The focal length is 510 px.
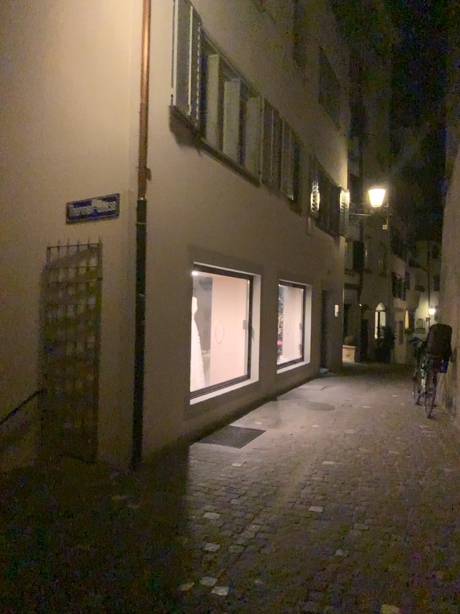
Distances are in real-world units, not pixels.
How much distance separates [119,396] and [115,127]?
2.50m

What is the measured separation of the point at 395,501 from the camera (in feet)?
13.1

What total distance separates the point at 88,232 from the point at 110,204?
1.10ft

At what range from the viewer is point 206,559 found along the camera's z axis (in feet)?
10.3

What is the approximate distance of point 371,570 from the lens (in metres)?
3.00

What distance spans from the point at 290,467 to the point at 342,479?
522 mm

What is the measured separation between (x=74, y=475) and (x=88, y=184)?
2610 mm

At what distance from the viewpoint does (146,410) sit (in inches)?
194

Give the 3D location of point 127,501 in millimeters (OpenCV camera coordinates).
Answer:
(-786, 1547, 3938)

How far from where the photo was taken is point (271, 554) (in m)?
3.20

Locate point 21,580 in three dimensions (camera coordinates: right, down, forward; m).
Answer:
(-1.14, 1.53, 2.80)

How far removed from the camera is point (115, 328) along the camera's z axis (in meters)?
4.74

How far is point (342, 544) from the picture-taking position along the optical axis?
10.9ft

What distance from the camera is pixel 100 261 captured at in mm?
4746

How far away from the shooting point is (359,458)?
4.98m

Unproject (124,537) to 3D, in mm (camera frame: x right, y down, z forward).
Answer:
(-686, 1554, 3354)
